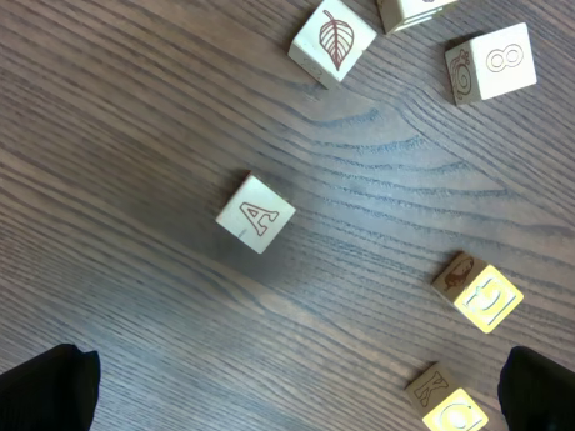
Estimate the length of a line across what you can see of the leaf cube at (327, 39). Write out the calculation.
True size ≈ 3.0 cm
Edges: (306, 23), (356, 61)
Size in pixels = √((356 − 306)² + (61 − 23)²) = 63 px
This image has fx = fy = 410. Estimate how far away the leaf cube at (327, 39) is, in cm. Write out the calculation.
Depth = focal length × true size / size in pixels = 410 × 3.0 / 63 = 19.5 cm
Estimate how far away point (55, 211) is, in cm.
23.0
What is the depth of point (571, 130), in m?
0.240
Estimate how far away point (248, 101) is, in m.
0.226
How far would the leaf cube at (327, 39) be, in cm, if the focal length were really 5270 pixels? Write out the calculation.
Depth = focal length × true size / size in pixels = 5270 × 3.0 / 63 = 251.0 cm
